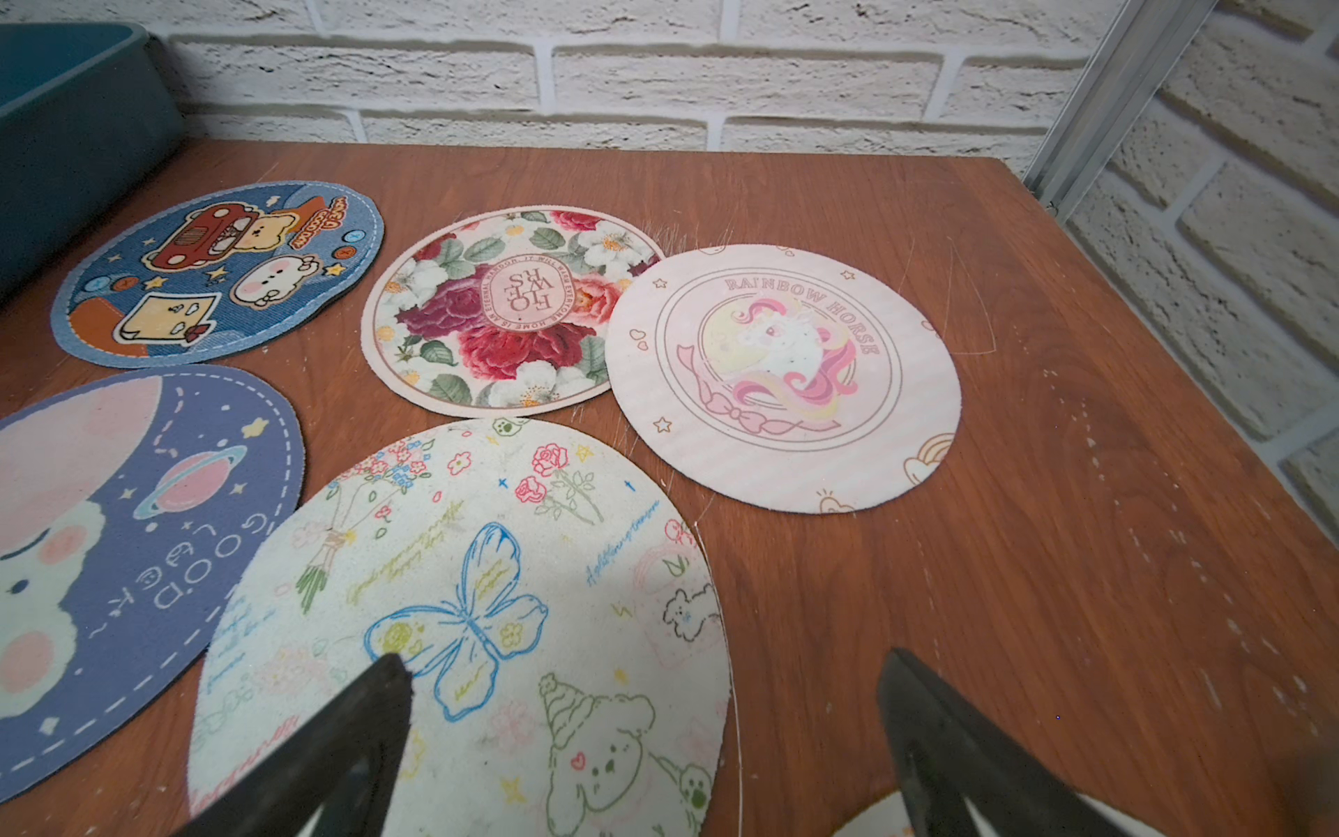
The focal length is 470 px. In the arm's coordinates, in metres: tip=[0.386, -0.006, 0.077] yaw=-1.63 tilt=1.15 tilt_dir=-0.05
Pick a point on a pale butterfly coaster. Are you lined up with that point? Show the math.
Pale butterfly coaster: pixel (495, 553)
Where the gripper would land, going straight down: (655, 731)
Offset right in the picture ≈ -0.061 m
Offset up in the picture ≈ 0.054 m
Picture right, in the arm's axes = (cos(yaw), sin(yaw)) = (cos(-1.63), sin(-1.63)) = (-0.059, -0.998)
Picture up, in the arm's axes = (-sin(yaw), cos(yaw)) = (0.998, -0.059)
Move = offset right × picture right + offset up × picture up = -0.061 × (-0.059, -0.998) + 0.054 × (0.998, -0.059) = (0.057, 0.058) m
Goal = tip + move = (0.386, -0.006) + (0.057, 0.058) = (0.443, 0.052) m
Length of the move = √(0.057² + 0.058²) = 0.081 m
Lined up (within 0.02 m)? 0.081 ≥ 0.02, so no
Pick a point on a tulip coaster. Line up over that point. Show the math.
Tulip coaster: pixel (485, 315)
Where the gripper would land, going straight down: (655, 731)
Offset right in the picture ≈ -0.094 m
Offset up in the picture ≈ 0.182 m
Picture right, in the arm's axes = (cos(yaw), sin(yaw)) = (cos(-1.63), sin(-1.63)) = (-0.059, -0.998)
Picture up, in the arm's axes = (-sin(yaw), cos(yaw)) = (0.998, -0.059)
Move = offset right × picture right + offset up × picture up = -0.094 × (-0.059, -0.998) + 0.182 × (0.998, -0.059) = (0.187, 0.083) m
Goal = tip + move = (0.386, -0.006) + (0.187, 0.083) = (0.573, 0.077) m
Length of the move = √(0.187² + 0.083²) = 0.205 m
Lined up before the move (within 0.02 m)? 0.205 ≥ 0.02, so no
